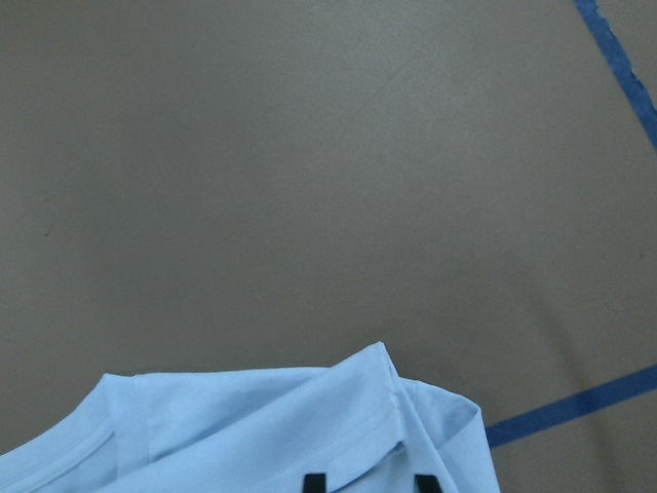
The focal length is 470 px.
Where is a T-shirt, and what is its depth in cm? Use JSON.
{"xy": [359, 425], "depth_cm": 22.4}
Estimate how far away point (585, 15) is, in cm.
24.6
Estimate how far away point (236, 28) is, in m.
0.277
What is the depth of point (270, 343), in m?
0.246
